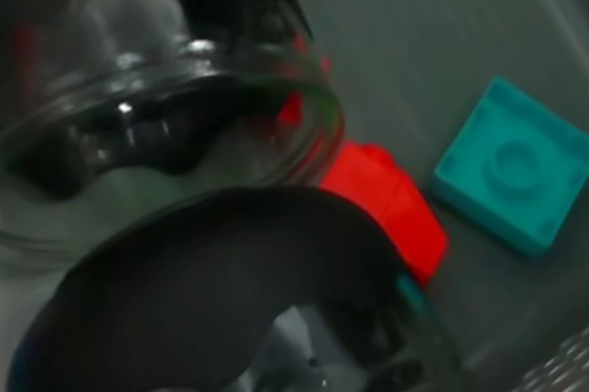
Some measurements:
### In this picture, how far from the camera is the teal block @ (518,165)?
23.3 cm or so.

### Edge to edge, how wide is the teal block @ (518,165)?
Best guess: 3.2 cm.

